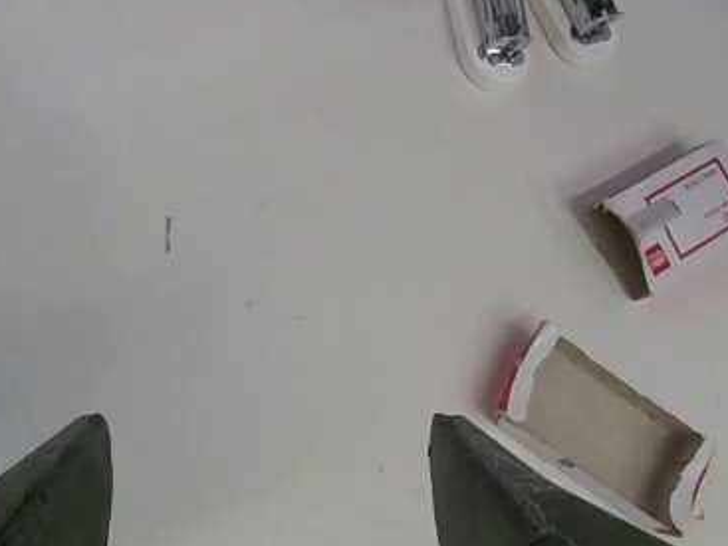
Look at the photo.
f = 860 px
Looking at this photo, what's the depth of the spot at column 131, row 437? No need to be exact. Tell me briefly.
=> Maybe 246 millimetres.
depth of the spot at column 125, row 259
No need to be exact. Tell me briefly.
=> 266 millimetres from the camera.
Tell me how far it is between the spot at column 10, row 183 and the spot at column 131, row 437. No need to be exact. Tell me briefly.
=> Close to 89 millimetres.
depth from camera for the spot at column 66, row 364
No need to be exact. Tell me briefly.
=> It's roughly 247 millimetres from the lens.
